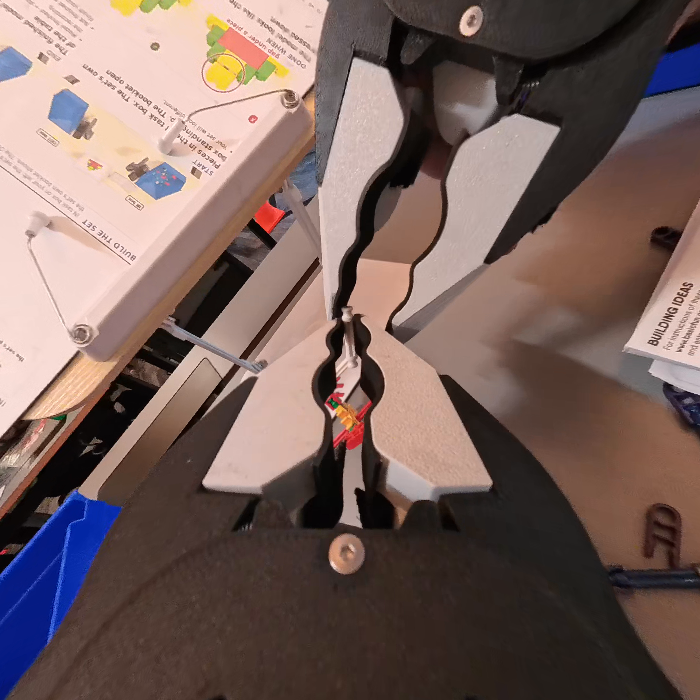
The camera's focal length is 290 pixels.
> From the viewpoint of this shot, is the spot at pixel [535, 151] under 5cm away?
No.
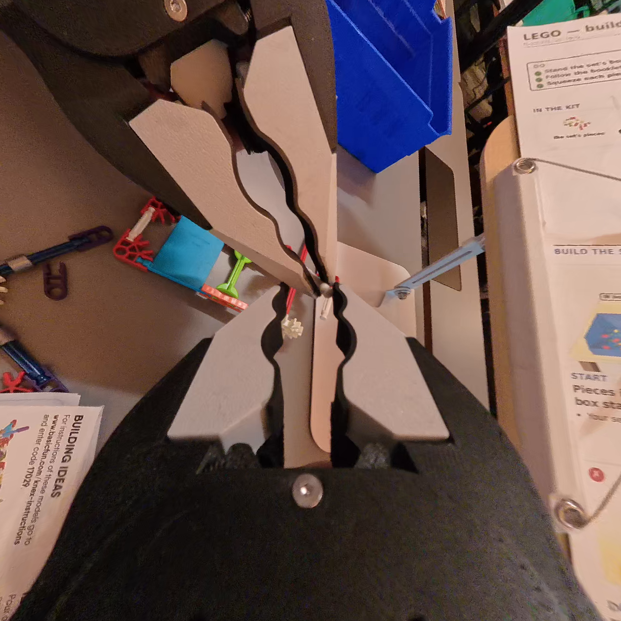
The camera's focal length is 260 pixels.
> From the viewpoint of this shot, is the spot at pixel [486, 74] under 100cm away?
No.
